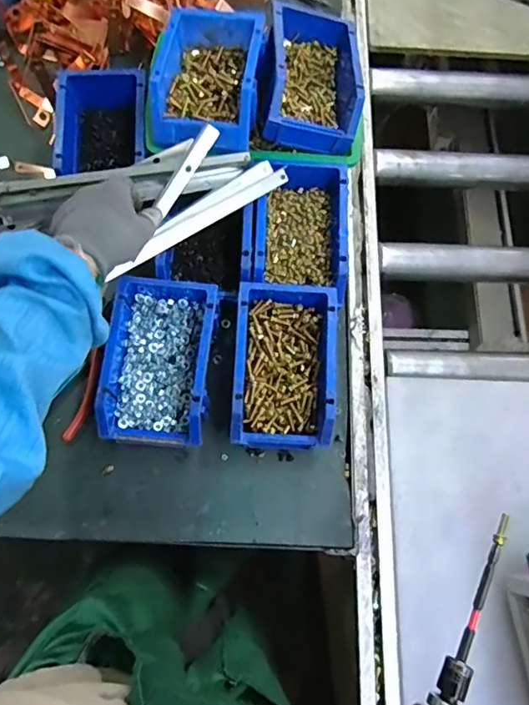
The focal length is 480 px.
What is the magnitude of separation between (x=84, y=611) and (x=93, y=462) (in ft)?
0.452

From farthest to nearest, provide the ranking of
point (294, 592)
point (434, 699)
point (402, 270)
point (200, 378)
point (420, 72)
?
1. point (294, 592)
2. point (420, 72)
3. point (402, 270)
4. point (200, 378)
5. point (434, 699)

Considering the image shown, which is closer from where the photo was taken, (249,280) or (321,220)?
(249,280)

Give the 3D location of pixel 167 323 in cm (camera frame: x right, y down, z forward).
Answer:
(-10.3, -3.1, 51.2)

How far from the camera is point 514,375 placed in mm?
586

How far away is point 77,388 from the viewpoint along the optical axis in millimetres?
527

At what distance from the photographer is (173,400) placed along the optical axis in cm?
49.6

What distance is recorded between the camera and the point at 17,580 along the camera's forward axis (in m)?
1.178

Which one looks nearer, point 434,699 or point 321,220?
point 434,699

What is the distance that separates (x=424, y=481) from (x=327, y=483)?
115mm

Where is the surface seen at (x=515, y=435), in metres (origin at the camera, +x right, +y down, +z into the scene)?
(0.286, 0.095, 0.552)

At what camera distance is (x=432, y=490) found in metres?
0.534

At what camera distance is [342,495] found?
0.500 m

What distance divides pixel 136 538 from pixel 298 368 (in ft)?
0.769

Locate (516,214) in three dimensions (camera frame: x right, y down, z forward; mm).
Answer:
(726, -396, 1390)

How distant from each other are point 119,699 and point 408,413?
405mm

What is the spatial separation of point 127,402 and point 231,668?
10.08 inches

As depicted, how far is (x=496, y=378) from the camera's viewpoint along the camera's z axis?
578mm

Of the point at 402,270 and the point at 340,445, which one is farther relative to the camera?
the point at 402,270

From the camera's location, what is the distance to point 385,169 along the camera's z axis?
680 mm

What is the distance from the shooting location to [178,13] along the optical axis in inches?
21.16

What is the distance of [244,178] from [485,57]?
48.8cm

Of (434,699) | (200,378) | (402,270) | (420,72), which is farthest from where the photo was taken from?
(420,72)
